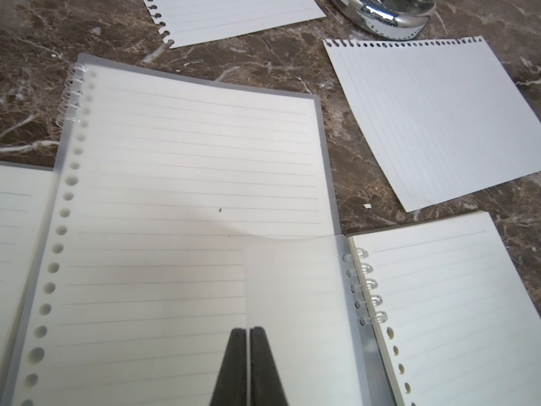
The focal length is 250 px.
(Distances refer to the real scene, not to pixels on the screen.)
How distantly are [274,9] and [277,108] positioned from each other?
0.122m

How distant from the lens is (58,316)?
11.7 centimetres

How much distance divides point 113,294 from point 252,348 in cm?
9.3

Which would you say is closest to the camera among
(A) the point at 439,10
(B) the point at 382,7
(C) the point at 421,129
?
(C) the point at 421,129

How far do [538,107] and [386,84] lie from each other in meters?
0.219

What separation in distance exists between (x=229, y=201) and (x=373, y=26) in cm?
25.7

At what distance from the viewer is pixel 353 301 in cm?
17.2

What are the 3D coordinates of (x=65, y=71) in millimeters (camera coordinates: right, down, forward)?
(-149, -90, 164)

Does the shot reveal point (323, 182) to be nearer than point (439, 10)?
Yes

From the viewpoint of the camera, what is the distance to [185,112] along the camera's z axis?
0.177m

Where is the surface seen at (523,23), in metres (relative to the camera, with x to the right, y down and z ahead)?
(0.377, -0.252, 0.411)

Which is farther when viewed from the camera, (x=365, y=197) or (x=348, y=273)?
(x=365, y=197)

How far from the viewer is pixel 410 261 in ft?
0.648

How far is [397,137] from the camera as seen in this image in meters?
0.244

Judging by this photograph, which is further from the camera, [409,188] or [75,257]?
[409,188]

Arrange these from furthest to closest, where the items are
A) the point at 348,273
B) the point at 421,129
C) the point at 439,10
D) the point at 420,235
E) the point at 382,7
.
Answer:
the point at 439,10
the point at 382,7
the point at 421,129
the point at 420,235
the point at 348,273

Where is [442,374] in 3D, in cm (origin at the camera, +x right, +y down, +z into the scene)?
(11.1, 10.5, 17.5)

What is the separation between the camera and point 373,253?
18.9 cm

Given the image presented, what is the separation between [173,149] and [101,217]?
61 millimetres

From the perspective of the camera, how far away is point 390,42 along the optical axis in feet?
0.963

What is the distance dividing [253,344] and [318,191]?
0.128 meters

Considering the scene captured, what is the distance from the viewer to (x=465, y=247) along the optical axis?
220mm

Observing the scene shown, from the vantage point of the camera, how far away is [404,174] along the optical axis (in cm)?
23.1
